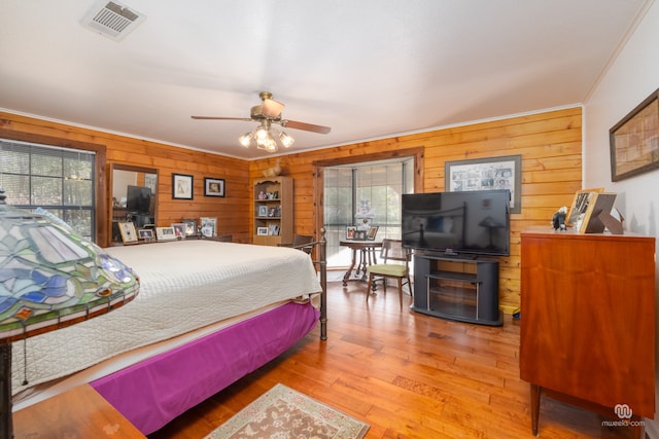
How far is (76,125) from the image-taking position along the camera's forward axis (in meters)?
3.46

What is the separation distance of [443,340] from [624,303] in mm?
1614

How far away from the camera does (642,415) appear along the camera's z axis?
51.4 inches

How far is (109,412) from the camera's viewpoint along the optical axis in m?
0.82

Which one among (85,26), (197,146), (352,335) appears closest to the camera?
(85,26)

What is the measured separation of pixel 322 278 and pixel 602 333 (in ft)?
6.17

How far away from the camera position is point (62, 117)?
3.24 meters

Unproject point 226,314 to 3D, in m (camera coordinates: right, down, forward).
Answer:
(-0.65, 0.60, 1.82)

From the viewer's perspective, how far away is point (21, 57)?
6.56ft

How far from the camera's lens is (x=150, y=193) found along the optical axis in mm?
4141

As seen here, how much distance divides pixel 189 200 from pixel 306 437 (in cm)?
403

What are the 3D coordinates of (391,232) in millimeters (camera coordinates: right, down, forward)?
(1207, 259, 5613)

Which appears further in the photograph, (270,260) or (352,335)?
(352,335)

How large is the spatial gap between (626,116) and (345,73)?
1.86 m

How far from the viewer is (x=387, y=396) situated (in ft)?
6.24

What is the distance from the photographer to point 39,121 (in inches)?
126

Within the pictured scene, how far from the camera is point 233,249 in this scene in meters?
2.63

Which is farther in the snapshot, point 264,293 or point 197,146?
point 197,146

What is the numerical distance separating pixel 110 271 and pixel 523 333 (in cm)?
183

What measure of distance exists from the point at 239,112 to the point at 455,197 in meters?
2.53

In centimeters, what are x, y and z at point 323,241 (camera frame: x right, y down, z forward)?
(-5, 20, 269)

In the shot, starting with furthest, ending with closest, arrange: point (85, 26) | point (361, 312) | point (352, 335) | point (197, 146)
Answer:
point (197, 146) → point (361, 312) → point (352, 335) → point (85, 26)

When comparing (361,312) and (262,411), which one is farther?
(361,312)
